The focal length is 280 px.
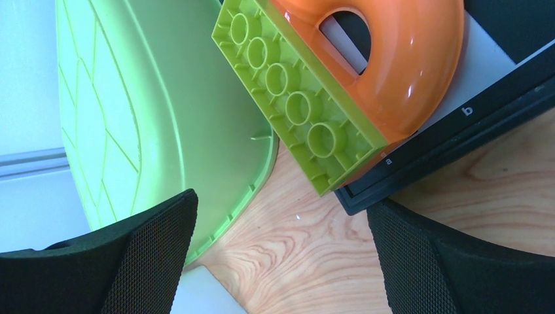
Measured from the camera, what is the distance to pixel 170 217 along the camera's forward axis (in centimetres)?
11.5

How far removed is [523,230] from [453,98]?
0.194ft

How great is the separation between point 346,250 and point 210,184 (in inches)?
3.92

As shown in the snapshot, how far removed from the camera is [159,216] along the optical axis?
4.14 inches

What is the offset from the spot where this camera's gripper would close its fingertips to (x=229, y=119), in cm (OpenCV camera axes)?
(-3.3, -4.5, 3.2)

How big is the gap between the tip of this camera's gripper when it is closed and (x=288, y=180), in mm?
48

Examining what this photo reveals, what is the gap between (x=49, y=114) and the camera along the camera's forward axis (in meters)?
0.412

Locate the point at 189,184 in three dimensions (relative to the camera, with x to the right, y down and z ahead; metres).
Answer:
(-0.061, 0.016, 0.184)

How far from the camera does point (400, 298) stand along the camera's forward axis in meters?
0.107

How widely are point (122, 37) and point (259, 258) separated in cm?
19.2

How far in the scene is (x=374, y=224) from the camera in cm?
14.0

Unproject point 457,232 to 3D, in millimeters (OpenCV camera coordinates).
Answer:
(57, 24, 91)

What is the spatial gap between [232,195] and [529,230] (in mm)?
178

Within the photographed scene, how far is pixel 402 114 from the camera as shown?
99 mm

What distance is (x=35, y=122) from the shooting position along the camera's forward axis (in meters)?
0.412

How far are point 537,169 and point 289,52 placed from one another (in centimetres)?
10.0

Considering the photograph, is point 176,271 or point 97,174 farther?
point 97,174

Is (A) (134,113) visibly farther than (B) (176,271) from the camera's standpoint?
Yes

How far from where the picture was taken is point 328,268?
187 mm

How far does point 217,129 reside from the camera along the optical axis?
178 millimetres

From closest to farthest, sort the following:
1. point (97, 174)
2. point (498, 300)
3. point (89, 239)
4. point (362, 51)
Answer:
point (498, 300), point (89, 239), point (362, 51), point (97, 174)

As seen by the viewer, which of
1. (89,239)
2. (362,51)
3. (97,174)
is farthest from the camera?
(97,174)

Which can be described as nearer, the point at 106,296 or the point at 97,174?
the point at 106,296

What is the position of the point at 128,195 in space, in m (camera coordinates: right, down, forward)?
(-0.117, 0.027, 0.213)

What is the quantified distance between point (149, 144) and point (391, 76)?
0.137m

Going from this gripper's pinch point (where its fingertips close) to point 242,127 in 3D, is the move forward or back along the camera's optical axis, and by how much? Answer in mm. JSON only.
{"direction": "forward", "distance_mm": 38}

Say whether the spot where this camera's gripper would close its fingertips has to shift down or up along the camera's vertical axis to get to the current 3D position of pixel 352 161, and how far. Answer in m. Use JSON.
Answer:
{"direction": "up", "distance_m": 0.018}
